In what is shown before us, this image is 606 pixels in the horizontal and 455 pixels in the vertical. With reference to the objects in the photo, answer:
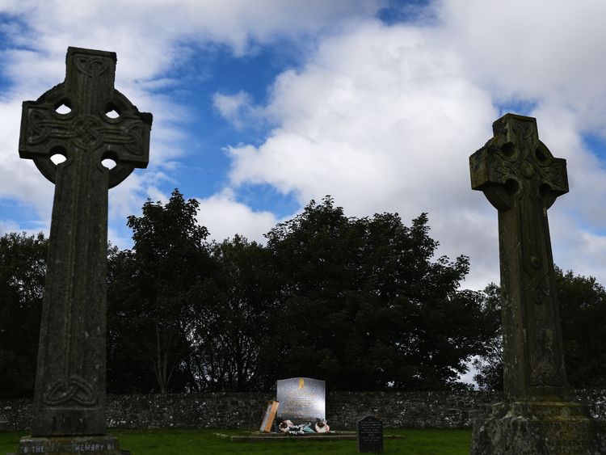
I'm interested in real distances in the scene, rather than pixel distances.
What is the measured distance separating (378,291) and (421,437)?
44.4 feet

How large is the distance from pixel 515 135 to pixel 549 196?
0.90m

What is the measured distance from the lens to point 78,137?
255 inches

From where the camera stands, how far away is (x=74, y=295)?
5.95 metres

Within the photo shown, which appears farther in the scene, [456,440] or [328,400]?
[328,400]

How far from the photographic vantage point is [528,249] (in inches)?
291

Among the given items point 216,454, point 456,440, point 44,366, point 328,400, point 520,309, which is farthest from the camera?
point 328,400

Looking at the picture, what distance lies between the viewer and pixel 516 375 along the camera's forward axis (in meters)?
6.96

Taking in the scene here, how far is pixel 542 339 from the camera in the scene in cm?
705

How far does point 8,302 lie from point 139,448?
756 inches

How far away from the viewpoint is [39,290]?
3275cm

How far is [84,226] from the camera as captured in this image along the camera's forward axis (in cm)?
618

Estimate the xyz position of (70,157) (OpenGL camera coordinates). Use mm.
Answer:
(-2417, 731, -6410)

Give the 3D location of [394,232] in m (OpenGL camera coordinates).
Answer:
(5.00, -0.26, -33.62)

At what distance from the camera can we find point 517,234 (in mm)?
7438

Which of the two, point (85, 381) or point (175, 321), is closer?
point (85, 381)

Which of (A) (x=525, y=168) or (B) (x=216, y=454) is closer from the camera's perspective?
(A) (x=525, y=168)

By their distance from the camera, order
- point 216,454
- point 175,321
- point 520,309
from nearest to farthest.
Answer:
1. point 520,309
2. point 216,454
3. point 175,321

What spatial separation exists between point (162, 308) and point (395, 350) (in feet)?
36.5

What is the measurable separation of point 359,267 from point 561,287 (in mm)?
16330

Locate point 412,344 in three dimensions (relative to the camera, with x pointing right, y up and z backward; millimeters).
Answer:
(5461, -5844, -30734)

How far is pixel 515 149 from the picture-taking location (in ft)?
25.7

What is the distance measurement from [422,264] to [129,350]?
1546 cm
